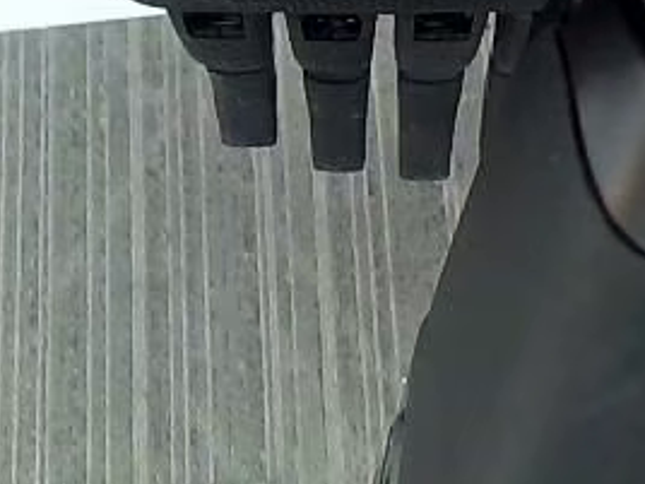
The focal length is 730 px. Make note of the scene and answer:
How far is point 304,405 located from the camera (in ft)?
1.970

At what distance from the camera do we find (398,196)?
0.597 m

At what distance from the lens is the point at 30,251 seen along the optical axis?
64.0 cm

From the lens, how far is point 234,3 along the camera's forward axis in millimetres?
88

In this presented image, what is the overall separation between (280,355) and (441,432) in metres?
0.517

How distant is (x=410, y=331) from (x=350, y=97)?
457 millimetres

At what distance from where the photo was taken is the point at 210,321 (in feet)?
2.014

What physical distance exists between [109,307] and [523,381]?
58.4 cm

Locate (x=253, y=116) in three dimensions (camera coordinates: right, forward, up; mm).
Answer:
(-14, 148, 26)

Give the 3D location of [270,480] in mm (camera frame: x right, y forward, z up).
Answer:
(-37, 602, -182)

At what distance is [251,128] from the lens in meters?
0.153

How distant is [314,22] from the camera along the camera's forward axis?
4.59 inches

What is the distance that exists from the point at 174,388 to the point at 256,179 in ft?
0.583

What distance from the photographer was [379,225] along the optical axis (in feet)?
1.962

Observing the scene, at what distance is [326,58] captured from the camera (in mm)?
129

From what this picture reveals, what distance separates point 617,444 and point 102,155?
0.606m

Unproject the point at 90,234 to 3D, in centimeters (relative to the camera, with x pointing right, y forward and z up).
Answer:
(-18.9, 63.2, 0.8)

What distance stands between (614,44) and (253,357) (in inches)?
22.24
